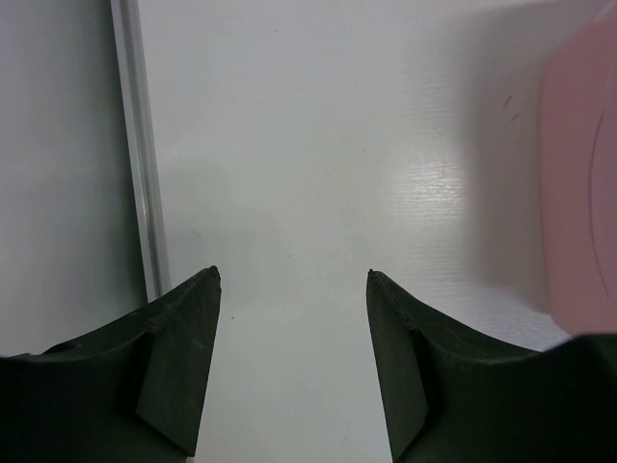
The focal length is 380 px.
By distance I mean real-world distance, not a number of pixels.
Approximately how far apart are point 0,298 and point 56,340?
72 millimetres

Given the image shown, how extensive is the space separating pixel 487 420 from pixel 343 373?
0.355 metres

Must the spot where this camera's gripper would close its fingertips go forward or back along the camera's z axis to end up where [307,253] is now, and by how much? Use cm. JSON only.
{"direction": "forward", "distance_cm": 23.0}

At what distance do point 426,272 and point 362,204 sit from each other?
9.3 cm

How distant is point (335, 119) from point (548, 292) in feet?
0.882

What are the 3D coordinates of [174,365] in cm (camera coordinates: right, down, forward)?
(-3.6, 3.4, 9.7)

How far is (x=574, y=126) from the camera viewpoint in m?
0.284

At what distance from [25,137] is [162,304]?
314 mm

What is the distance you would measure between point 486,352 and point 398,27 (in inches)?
14.22

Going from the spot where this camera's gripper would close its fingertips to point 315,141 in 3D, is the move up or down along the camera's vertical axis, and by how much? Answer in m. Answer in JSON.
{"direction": "up", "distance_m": 0.107}

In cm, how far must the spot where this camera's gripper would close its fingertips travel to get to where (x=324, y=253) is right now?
23.0

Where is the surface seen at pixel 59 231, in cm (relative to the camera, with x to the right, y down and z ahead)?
(-24.0, 0.0, 35.5)

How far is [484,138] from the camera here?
36.0 centimetres

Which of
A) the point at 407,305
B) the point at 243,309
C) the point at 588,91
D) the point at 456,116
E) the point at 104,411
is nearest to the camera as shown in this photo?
the point at 104,411

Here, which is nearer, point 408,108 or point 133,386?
point 133,386

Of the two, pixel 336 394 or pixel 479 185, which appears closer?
pixel 479 185

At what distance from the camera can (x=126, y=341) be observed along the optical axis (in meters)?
0.078

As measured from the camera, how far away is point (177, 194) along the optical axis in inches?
14.94

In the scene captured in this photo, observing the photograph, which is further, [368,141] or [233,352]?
[233,352]

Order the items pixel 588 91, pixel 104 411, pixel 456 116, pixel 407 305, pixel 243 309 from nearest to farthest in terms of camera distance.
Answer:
1. pixel 104 411
2. pixel 407 305
3. pixel 588 91
4. pixel 456 116
5. pixel 243 309

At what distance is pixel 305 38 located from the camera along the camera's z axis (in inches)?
14.10

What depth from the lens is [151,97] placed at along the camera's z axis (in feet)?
1.217

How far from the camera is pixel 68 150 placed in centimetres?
37.0

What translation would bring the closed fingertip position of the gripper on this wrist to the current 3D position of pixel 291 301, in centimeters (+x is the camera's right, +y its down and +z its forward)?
(-1.4, 5.2, 23.6)

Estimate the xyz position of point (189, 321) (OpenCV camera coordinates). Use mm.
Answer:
(-36, 26, 109)

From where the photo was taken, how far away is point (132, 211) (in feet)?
1.335

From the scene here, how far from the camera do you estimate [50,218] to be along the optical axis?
13.57 inches
